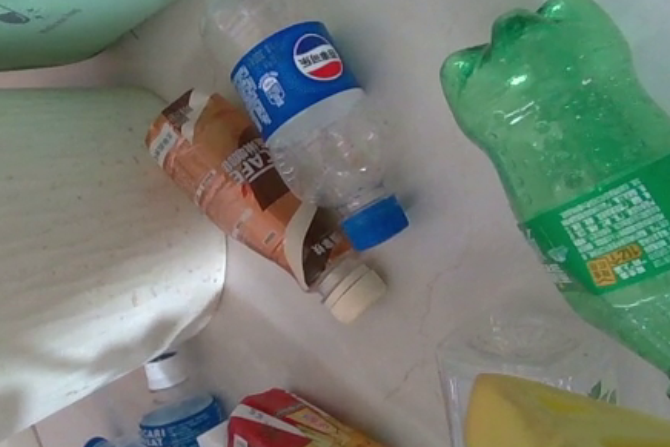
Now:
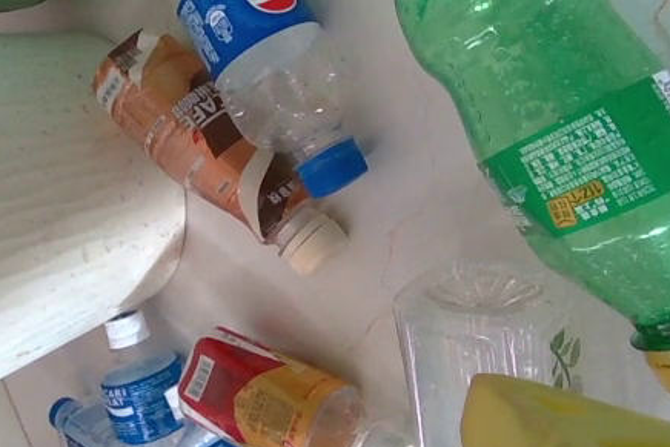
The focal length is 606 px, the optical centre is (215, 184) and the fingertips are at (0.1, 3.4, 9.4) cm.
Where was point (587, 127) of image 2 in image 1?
[624, 195]
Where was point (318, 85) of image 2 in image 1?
[361, 145]
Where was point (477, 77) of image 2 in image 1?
[519, 146]
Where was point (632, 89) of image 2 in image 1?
[664, 162]
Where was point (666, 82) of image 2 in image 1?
out of view
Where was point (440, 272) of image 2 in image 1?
[478, 323]
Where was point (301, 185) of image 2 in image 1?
[344, 237]
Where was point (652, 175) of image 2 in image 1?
out of view
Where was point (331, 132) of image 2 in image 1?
[374, 190]
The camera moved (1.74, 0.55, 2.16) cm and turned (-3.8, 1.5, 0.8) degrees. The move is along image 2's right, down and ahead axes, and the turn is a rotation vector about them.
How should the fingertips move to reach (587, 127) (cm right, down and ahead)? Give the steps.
Same point in image 1: (624, 195)
Lens distortion: small, but the parallax is too slight for a reliable depth
Depth by eye ≈ 17.1 cm
Right of the camera = (x − centre x) × depth ÷ focal length = (587 − 215) × 17.1 ÷ 606 = 10.5 cm
Down from the camera = (y − centre y) × depth ÷ focal length = (127 − 184) × 17.1 ÷ 606 = -1.6 cm
From the fingertips = (right, down, depth) − fingertips = (10.5, -1.6, 17.1) − (0.1, 3.4, 9.4) = (10.4, -5.0, 7.7) cm
Would the fingertips close on that exact spot? no
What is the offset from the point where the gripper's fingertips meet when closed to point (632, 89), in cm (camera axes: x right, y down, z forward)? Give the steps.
Same point in image 1: (664, 162)
Lens distortion: small
Without the rotation = (664, 162) rotated by (3.8, -1.5, -0.8) degrees = (641, 116)
Parallax in y = 116 − 89 = 27 px
Pixels from centre = 116 − 184 = -68 px
Depth = (focal length × move down − pixels from centre × move ahead) ÷ parallax = (606 × 0.55 − (-68) × 2.16) ÷ 27 = (333.3 − (-146.88)) ÷ 27 = 480.18 ÷ 27 = 17.8 cm
Right of the camera ≈ 12.4 cm
Down from the camera ≈ -2.8 cm
From the fingertips = (right, down, depth) − fingertips = (12.4, -2.8, 17.8) − (0.1, 3.4, 9.4) = (12.3, -6.2, 8.4) cm
Would the fingertips close on that exact spot? no
